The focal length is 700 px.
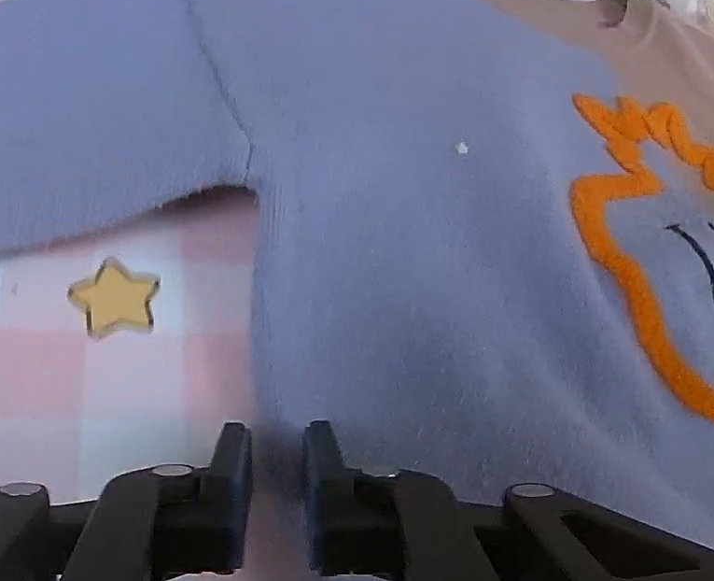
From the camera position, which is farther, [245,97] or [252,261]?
[245,97]

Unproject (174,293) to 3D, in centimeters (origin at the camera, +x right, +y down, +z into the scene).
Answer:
(-5.1, 0.1, 19.1)

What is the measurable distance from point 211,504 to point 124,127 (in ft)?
0.50

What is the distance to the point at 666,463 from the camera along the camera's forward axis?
0.19m

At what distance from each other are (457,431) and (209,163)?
0.363ft

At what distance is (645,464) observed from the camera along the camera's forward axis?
7.30 inches

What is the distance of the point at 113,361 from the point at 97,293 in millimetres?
22

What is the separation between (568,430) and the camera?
0.18 m

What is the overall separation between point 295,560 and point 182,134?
138mm

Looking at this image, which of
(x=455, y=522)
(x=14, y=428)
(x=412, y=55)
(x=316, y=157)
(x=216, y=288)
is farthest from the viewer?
(x=412, y=55)

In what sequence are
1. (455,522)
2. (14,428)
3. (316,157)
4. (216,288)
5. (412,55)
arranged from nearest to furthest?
(455,522) → (14,428) → (216,288) → (316,157) → (412,55)

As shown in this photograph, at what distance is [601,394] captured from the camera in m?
0.20

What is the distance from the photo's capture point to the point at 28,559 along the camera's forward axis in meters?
0.08

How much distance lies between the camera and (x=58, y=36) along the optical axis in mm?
229

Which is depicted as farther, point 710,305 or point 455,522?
point 710,305

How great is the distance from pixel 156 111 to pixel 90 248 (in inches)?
2.21

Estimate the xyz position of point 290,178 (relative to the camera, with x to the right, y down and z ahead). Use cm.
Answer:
(-2.1, -3.5, 21.9)

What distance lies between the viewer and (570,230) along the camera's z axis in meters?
0.24

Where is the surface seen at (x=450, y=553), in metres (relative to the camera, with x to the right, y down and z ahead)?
(0.012, 0.032, 0.080)

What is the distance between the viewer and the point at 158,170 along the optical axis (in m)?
0.21

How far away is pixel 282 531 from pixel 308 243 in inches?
3.38

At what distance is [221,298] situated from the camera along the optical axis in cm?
19.5
